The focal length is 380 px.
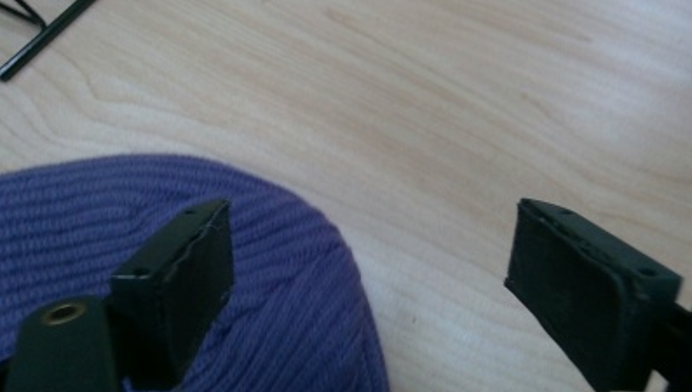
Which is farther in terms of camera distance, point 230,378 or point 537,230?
point 230,378

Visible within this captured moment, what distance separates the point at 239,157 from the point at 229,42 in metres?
0.07

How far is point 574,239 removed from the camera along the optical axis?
0.08m

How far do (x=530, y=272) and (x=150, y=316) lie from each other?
7.9cm

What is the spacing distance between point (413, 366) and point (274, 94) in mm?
140

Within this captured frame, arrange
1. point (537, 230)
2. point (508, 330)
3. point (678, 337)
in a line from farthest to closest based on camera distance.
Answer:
point (508, 330), point (537, 230), point (678, 337)

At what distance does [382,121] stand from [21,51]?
0.18 metres

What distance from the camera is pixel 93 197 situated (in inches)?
5.84

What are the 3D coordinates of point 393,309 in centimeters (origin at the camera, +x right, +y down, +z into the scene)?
(1.9, 4.6, 15.6)

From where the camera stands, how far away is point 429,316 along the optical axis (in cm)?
15.6

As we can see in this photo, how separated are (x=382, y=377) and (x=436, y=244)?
59 mm

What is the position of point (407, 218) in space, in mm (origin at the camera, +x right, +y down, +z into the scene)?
(27, 10, 171)

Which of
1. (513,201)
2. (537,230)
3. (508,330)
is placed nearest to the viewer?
(537,230)

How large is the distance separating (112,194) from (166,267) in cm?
10.3

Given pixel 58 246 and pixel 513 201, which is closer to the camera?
pixel 58 246

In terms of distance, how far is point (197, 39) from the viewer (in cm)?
19.9

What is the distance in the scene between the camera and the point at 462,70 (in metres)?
0.20

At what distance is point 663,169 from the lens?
7.43 inches

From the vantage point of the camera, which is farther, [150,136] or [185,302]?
[150,136]

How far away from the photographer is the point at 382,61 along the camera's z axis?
0.20 m

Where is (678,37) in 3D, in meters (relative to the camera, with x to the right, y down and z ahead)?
(0.192, -0.091, 0.220)

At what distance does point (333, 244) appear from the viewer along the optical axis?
0.15 meters

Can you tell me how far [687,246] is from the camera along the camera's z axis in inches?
6.90
